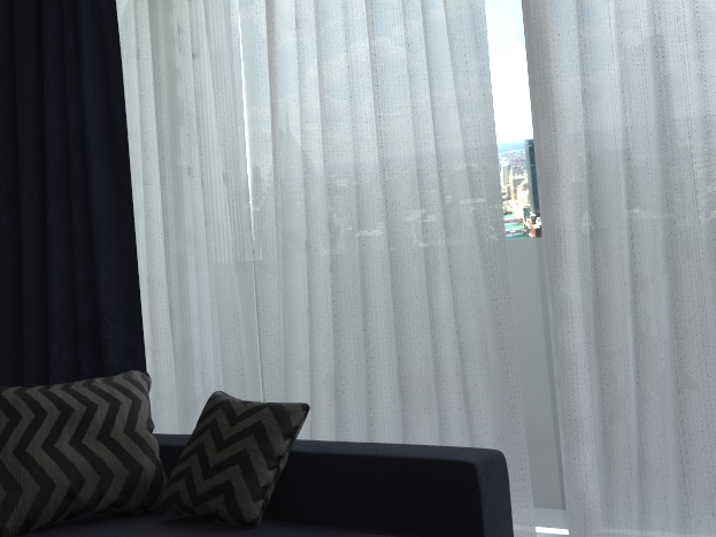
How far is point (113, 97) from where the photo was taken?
4346 millimetres

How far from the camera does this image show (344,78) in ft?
12.3

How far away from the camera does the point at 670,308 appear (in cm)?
298

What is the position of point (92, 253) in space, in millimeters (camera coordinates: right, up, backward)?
(-1166, 69, -4515)

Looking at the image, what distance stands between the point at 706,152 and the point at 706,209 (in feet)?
0.55

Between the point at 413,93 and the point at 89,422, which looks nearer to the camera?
the point at 89,422

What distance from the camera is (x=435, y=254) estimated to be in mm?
3535

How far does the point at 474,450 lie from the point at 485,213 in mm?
881

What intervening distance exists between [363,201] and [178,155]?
984 mm

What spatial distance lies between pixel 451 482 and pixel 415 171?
4.02 ft

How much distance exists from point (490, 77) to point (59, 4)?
7.28 feet

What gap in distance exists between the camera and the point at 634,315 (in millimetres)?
3053

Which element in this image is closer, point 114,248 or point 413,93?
point 413,93

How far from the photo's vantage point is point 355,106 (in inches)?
145

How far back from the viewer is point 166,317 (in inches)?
171

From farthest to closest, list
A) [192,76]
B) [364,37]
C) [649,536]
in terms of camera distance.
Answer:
1. [192,76]
2. [364,37]
3. [649,536]

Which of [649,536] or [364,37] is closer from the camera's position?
[649,536]

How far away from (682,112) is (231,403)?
1.63 m

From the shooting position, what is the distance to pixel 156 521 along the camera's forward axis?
10.3ft

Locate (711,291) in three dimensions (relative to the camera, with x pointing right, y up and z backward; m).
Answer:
(1.03, -0.07, -2.94)

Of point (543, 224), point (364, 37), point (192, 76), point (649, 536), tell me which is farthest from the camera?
point (192, 76)

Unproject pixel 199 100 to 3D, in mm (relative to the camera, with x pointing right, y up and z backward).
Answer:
(-642, 679, -4089)

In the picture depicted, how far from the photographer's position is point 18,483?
123 inches
